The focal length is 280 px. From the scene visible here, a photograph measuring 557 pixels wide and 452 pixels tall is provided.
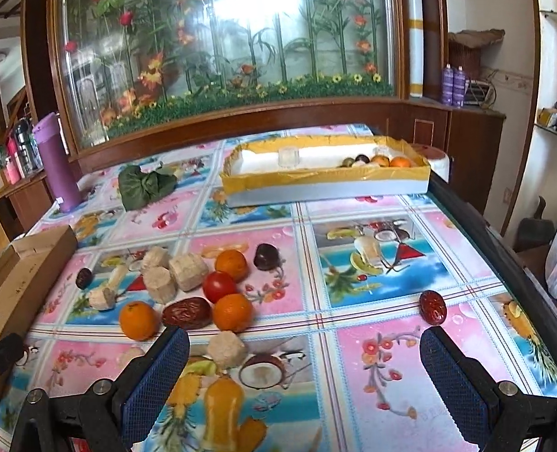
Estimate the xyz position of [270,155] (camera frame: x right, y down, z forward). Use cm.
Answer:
(-1.6, -13.4, 52.2)

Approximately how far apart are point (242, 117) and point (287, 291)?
3.846 feet

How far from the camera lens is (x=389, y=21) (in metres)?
1.074

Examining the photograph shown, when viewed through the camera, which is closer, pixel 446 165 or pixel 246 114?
pixel 446 165

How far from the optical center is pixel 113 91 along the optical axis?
1184 mm

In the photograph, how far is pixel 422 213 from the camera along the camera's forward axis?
0.325 metres

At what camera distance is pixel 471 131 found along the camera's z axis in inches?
44.95

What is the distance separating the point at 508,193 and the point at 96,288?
1.745m

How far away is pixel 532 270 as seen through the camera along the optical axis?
66.6 cm

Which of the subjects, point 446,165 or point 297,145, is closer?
point 297,145

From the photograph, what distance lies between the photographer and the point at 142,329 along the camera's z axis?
0.206 m

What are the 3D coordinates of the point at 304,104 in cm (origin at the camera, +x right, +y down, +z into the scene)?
(11.3, -57.4, 123.5)

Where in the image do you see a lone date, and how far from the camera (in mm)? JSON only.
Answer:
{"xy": [433, 307], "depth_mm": 187}

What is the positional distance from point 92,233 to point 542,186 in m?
1.581

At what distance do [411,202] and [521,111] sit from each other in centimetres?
134.5

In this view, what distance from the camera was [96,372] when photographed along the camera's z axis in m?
0.185

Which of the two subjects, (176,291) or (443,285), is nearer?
(443,285)

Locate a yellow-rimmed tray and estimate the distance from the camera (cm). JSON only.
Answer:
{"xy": [326, 183], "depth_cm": 35.9}

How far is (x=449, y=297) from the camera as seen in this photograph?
8.28 inches
